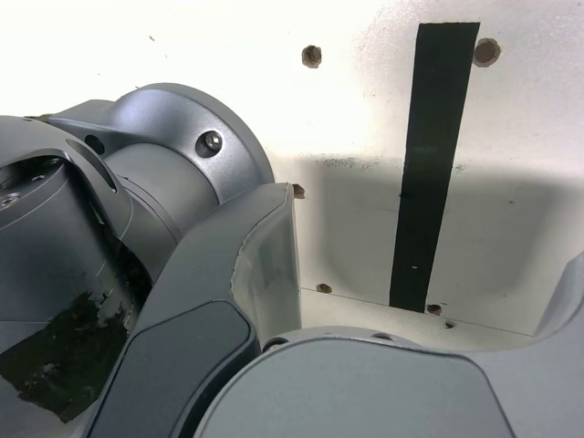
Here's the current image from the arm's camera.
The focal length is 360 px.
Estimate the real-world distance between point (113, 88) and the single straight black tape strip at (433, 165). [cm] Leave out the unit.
16.8
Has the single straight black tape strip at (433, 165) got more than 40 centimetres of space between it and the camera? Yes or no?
no
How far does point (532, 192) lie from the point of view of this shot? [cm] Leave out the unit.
14.7
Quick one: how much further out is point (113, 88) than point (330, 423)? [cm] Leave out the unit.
14.0
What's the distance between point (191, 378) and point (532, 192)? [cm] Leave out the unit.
15.2
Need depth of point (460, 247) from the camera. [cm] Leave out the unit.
17.4
